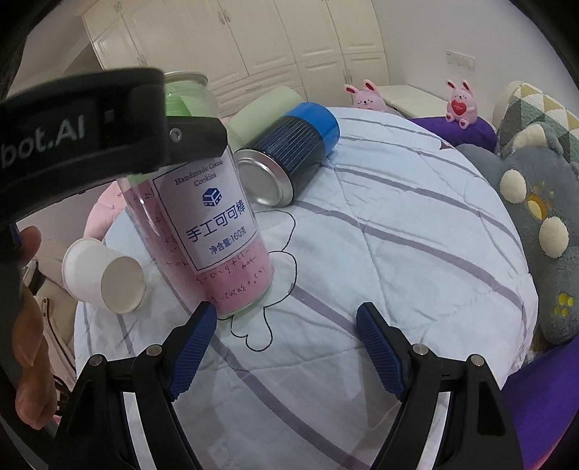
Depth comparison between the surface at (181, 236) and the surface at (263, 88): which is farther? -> The surface at (263, 88).
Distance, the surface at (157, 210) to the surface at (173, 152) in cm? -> 3.1 centimetres.
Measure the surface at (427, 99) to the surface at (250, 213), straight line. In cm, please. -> 145.9 centimetres.
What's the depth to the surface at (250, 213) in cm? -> 11.6 centimetres.
